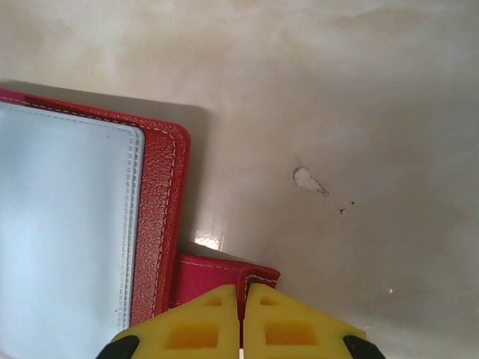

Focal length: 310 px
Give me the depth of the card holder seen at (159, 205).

I'd estimate 9.2 cm.

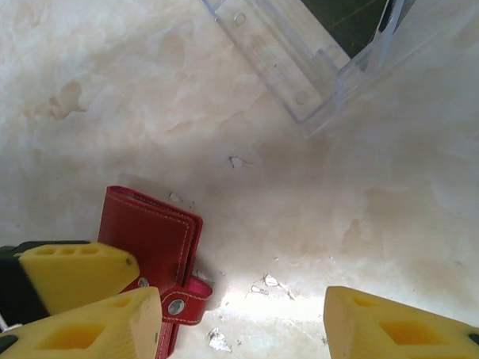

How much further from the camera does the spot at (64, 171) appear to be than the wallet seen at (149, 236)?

Approximately 6.0 cm.

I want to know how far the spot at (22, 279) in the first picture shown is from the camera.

The spot at (22, 279) in the first picture shown sits about 10.8 cm away.

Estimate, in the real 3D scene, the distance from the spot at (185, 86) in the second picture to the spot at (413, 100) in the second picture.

It's about 13.2 cm.

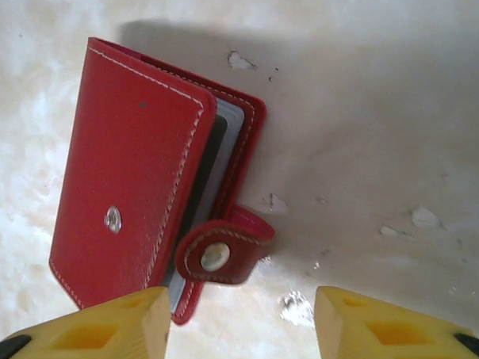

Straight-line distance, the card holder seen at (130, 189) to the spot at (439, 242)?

Estimated: 10.1 cm.

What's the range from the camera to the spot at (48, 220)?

I'd say 16.9 cm.

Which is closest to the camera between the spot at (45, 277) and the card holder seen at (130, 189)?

I'd say the card holder seen at (130, 189).

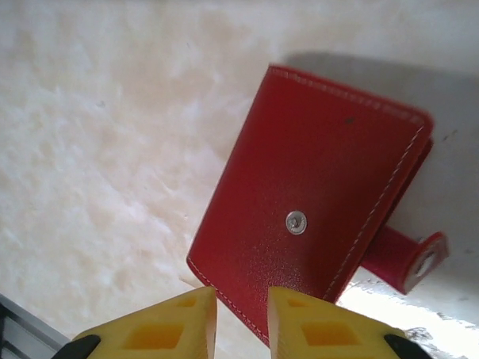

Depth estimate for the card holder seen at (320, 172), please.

Roughly 11.7 cm from the viewpoint.

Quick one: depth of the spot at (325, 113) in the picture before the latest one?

10.5 cm or so.

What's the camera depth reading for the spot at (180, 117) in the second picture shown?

Estimated at 20.5 cm.

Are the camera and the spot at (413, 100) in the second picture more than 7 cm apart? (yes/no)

Yes

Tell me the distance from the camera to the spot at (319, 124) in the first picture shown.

Maybe 9.0 cm.

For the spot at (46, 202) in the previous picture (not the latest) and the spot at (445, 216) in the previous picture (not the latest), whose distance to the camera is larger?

Farther: the spot at (46, 202) in the previous picture (not the latest)

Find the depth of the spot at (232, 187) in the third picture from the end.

Close to 19.1 cm.

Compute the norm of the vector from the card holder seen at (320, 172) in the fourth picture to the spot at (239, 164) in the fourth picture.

I'd say 3.8 cm.

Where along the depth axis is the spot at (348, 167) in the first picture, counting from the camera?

I'd say 9.0 cm.

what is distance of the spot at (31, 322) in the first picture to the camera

It's about 11.1 cm away.

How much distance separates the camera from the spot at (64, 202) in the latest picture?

Maybe 22.4 cm.

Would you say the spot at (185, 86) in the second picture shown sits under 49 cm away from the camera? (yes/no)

Yes

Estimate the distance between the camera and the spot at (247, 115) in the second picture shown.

I'd say 18.5 cm.

